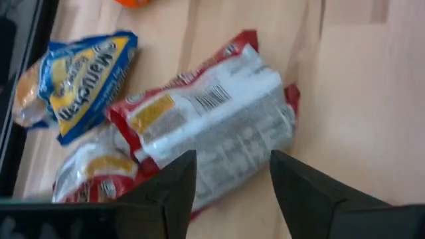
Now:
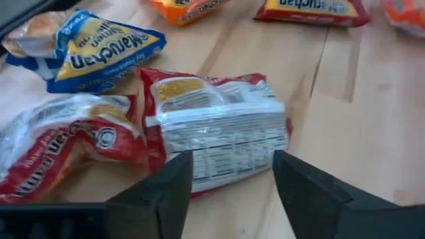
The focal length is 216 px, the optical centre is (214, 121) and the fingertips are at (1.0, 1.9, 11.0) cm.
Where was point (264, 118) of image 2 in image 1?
[252, 110]
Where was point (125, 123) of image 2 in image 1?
[118, 170]
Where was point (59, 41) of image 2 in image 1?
[44, 100]
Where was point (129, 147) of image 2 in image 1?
[130, 189]
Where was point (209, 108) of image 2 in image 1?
[186, 126]
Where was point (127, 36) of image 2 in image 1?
[94, 61]
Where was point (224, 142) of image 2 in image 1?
[213, 156]
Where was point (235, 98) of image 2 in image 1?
[215, 95]
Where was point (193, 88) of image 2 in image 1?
[163, 109]
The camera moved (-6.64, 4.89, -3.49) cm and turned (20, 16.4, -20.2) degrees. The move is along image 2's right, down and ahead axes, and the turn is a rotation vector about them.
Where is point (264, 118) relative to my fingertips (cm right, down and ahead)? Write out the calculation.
Same point in image 1: (252, 110)
Lens distortion: small
Without the rotation = (252, 110) rotated by (-20, -16.4, 20.2) degrees = (178, 190)
Disparity in x = 178 - 264 = -86 px
Pixels from centre = 178 - 214 = -36 px
Depth = (focal length * move right - pixels from centre * move ahead) / disparity = (216 * (-6.64) - (-36) * (-3.49)) / (-86) = (-1434.24 - 125.64) / (-86) = -1559.88 / (-86) = 18.1 cm
Right of the camera = (x - centre x) * depth / focal length = (264 - 214) * 18.1 / 216 = 4.2 cm
Down from the camera = (y - centre y) * depth / focal length = (118 - 121) * 18.1 / 216 = -0.3 cm
From the fingertips = (right, down, depth) - fingertips = (4.2, -0.3, 18.1) - (1.0, 1.9, 11.0) = (3.2, -2.2, 7.1) cm
Between the fingers? no
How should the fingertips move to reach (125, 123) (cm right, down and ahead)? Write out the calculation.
Same point in image 1: (118, 170)
Lens distortion: small
Without the rotation = (118, 170) rotated by (-20, -16.4, 20.2) degrees = (-24, 214)
Disparity in x = -24 - 125 = -149 px
Pixels from centre = -24 - 214 = -238 px
Depth = (focal length * move right - pixels from centre * move ahead) / disparity = (216 * (-6.64) - (-238) * (-3.49)) / (-149) = (-1434.24 - 830.62) / (-149) = -2264.86 / (-149) = 15.2 cm
Right of the camera = (x - centre x) * depth / focal length = (125 - 214) * 15.2 / 216 = -6.3 cm
Down from the camera = (y - centre y) * depth / focal length = (123 - 121) * 15.2 / 216 = 0.1 cm
From the fingertips = (right, down, depth) - fingertips = (-6.3, 0.1, 15.2) - (1.0, 1.9, 11.0) = (-7.3, -1.8, 4.2) cm
Between the fingers? no
